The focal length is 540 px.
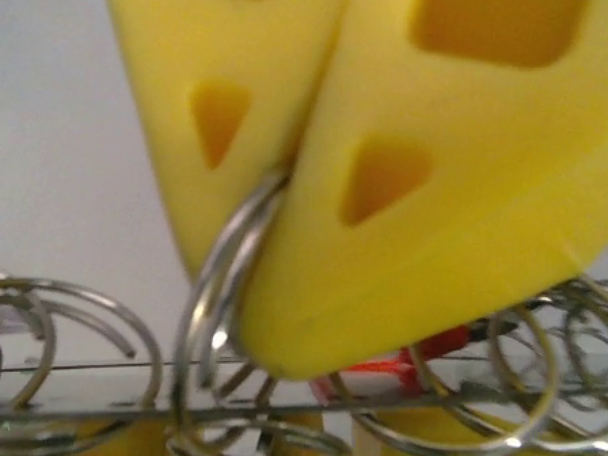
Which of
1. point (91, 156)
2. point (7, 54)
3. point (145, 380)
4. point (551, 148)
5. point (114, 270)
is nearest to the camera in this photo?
point (551, 148)

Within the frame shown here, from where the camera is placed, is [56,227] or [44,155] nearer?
[56,227]

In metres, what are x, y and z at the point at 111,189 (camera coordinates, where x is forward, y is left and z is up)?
(0.278, 0.103, 0.021)

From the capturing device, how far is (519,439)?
0.072m

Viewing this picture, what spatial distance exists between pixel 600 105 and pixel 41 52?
1.273 ft

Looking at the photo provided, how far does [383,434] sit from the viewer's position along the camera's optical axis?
7.3 cm

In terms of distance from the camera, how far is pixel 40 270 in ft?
0.832

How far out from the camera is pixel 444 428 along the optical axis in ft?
0.245

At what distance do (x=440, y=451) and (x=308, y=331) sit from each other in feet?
0.160

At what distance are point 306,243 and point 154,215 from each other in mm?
244

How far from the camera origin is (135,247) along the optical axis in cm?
25.7

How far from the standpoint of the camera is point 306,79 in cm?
3.7

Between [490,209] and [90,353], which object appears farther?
[90,353]

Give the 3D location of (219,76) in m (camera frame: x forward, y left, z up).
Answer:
(0.038, 0.006, 0.011)

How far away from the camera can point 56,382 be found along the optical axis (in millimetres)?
223

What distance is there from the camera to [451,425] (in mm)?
75

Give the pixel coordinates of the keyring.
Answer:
[38,406]
